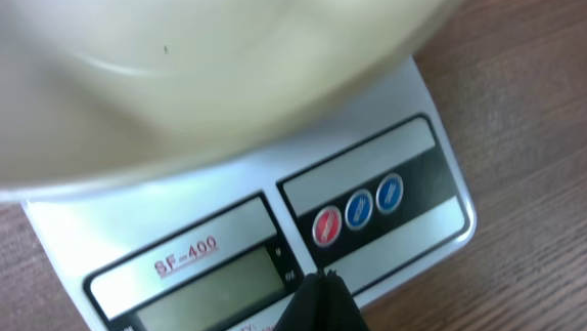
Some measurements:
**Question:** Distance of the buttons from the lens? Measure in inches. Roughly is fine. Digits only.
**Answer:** 5

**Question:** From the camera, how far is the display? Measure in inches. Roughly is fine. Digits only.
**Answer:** 5

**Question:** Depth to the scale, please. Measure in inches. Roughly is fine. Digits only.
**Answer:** 6

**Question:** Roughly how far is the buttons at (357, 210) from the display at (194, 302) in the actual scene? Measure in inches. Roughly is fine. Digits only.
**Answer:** 3

